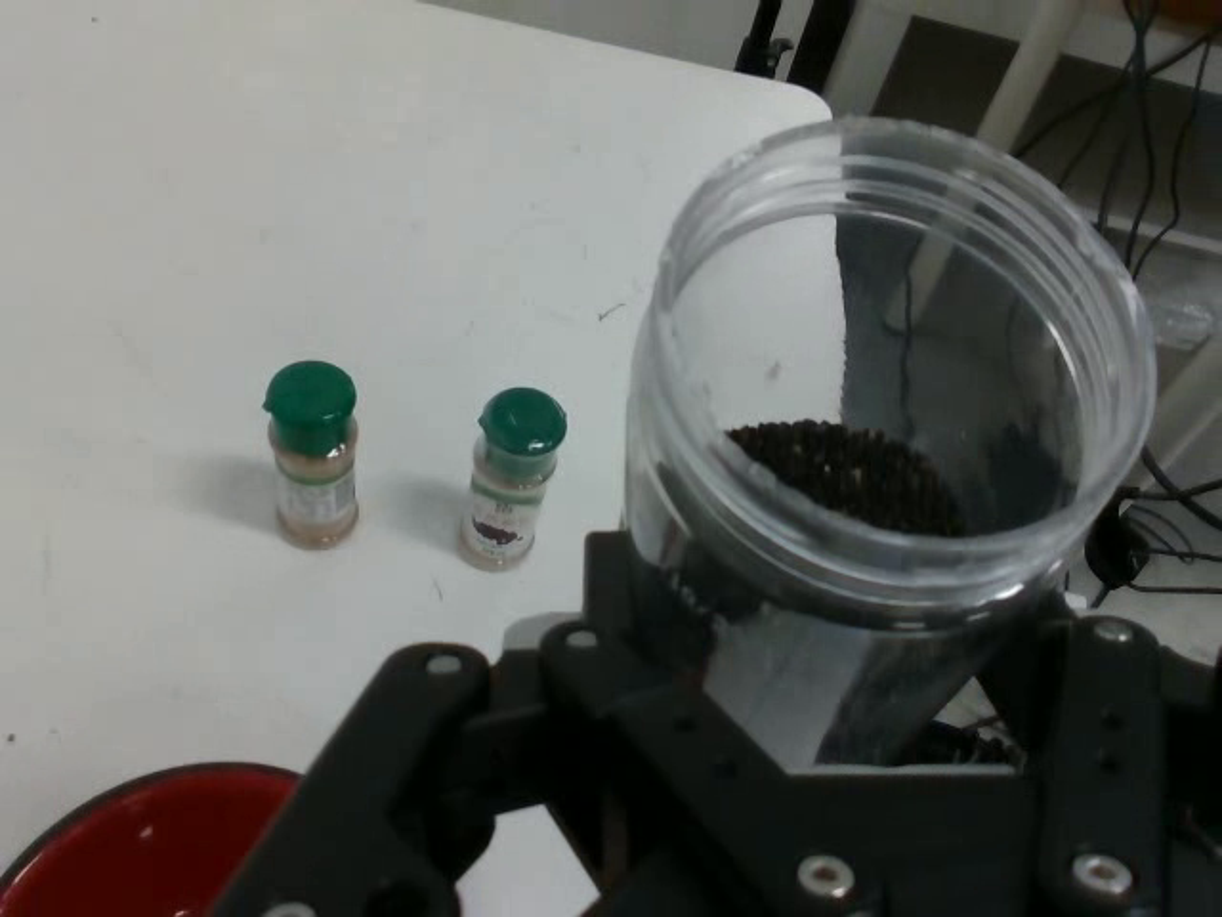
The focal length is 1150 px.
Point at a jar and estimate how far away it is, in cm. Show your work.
Location: (312, 396)
Edges: (276, 455), (354, 453)
Size in the image = sqrt((354 - 276)^2 + (455 - 453)^2) = 78 px
True size: about 3.3 cm
Depth = focal length * true size / size in the image = 1150 * 3.3 / 78 = 48.7 cm
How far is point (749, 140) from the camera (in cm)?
79.8
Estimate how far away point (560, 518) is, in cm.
58.9
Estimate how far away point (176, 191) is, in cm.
67.3
